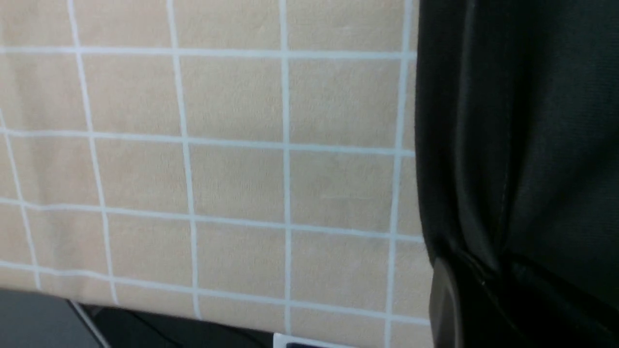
**Say whether the surface at (192, 109) sits closer to the lens than the surface at (238, 325) does. Return a boolean.**
true

**Say whether the surface at (13, 253) sits closer to the lens than the surface at (26, 14) does. Return a boolean.**
false

**Depth estimate for the surface at (24, 77), please. Round it.**
8 inches

**Would you say the surface at (110, 152) sits under 10 inches away from the camera? Return a boolean.**
true

**What's the distance to the surface at (305, 278) from the camera position? Round it.**
8 inches

**Checking: how far is the surface at (24, 77) from the surface at (110, 152)? Round it.**
2 inches

